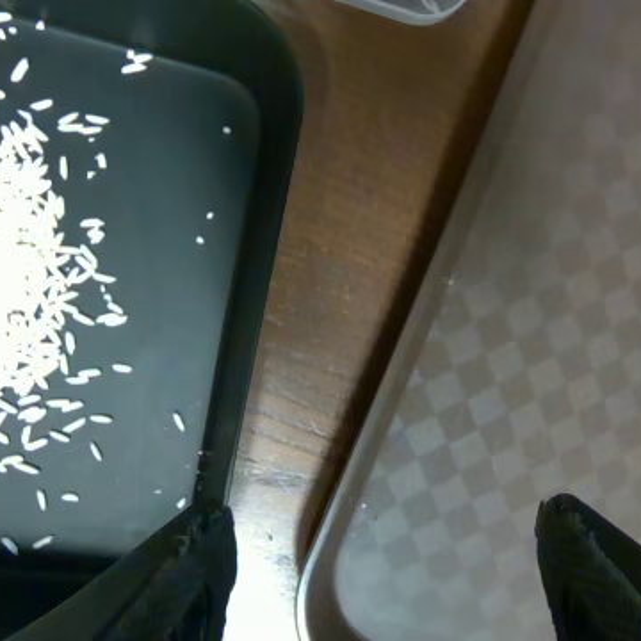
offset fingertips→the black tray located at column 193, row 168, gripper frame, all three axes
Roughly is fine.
2 inches to the left, 1 inch up and 4 inches forward to get there.
